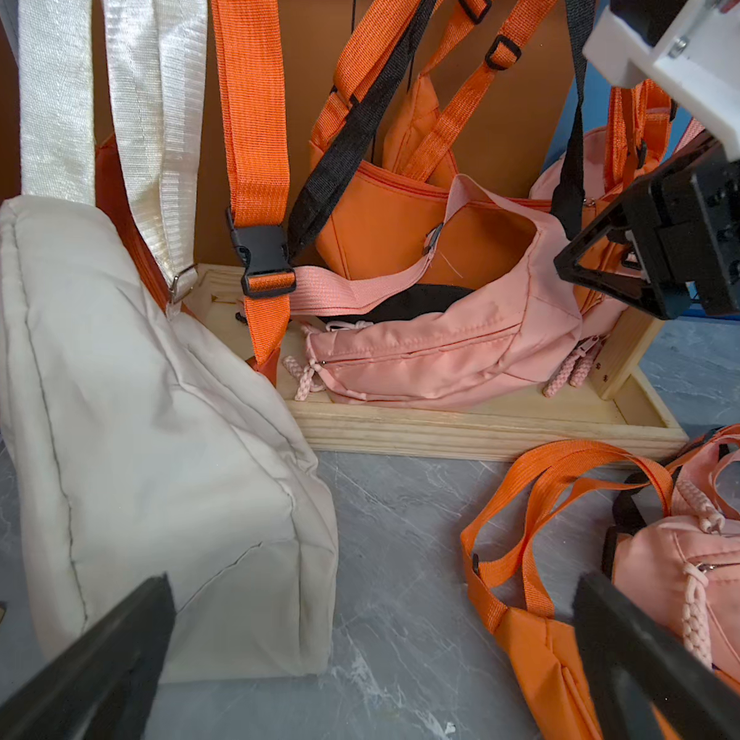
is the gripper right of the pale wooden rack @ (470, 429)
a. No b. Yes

a.

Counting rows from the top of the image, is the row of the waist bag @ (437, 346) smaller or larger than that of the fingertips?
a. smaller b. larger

a.

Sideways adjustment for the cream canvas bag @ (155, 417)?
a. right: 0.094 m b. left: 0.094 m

b.

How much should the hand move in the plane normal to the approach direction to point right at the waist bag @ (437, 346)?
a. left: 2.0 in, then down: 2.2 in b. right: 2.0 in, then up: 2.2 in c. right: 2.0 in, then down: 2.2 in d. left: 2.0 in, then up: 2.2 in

c.

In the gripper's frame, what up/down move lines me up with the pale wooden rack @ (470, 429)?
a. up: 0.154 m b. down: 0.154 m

b.

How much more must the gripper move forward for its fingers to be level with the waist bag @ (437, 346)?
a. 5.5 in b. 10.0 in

b.

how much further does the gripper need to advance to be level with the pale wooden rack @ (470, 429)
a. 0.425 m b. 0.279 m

b.

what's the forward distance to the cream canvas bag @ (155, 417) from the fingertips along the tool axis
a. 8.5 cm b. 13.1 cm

a.

